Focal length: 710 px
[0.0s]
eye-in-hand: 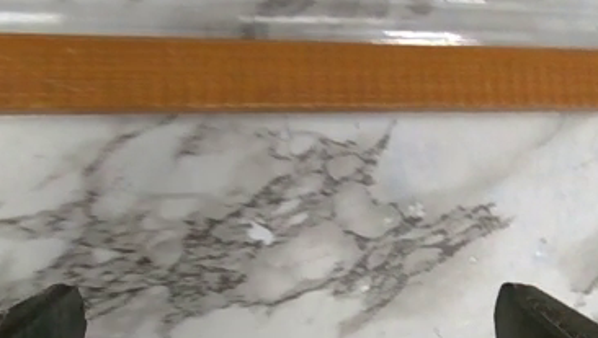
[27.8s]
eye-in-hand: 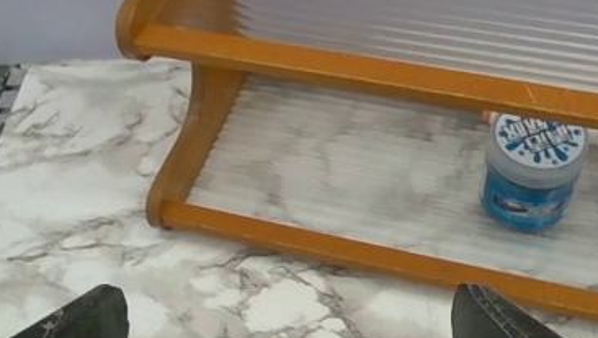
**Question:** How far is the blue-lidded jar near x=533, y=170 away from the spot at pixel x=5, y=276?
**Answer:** Approximately 0.390 meters.

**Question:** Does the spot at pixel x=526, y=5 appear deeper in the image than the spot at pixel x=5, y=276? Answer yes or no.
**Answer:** no

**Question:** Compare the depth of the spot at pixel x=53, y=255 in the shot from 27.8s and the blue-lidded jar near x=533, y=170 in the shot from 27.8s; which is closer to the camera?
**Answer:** It's the blue-lidded jar near x=533, y=170 in the shot from 27.8s.

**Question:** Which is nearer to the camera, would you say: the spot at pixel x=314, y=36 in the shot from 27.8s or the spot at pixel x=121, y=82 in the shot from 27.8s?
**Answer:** I'd say the spot at pixel x=314, y=36 in the shot from 27.8s.

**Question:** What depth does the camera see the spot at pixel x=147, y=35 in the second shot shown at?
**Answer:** Its depth is about 0.449 meters.

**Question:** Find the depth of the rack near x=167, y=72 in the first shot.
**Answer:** Somewhere near 0.194 meters.

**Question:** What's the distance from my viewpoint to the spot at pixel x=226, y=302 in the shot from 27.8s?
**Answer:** 0.505 meters from the camera.

